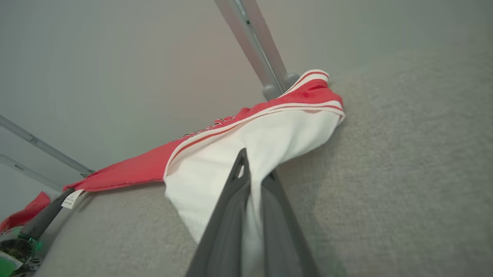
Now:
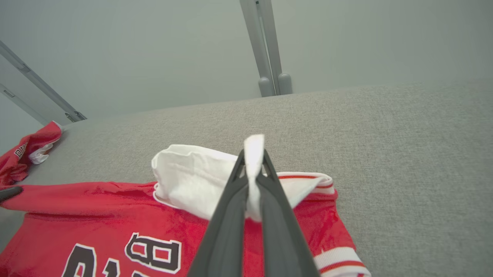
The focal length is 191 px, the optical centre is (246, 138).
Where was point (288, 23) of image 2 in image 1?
[277, 15]
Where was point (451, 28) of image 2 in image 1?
out of view
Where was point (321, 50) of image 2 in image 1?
[326, 34]
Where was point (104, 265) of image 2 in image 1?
out of view
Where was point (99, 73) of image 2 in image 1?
[98, 126]
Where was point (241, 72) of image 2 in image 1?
[239, 86]
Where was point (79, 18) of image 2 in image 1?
[64, 76]
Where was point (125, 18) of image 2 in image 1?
[106, 63]
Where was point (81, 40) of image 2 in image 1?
[73, 98]
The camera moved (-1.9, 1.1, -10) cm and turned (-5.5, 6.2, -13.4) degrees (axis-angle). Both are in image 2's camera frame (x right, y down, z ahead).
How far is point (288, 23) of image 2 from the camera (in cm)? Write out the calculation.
In image 1: (277, 15)
Lens distortion: small
Without the rotation = (277, 15) rotated by (5.5, -6.2, 13.4) degrees = (289, -1)
Parallax in y = -1 - 23 = -24 px
Pixels from centre = -1 - 138 = -139 px
Depth = (focal length × move down - pixels from centre × move ahead) / parallax = (191 × 1.1 - (-139) × (-10)) / (-24) = (210.1 - 1390) / (-24) = -1179.9 / (-24) = 49.2 cm
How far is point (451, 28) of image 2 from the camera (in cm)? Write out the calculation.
In image 1: out of view, so can't triangulate
Depth ≈ 42.7 cm
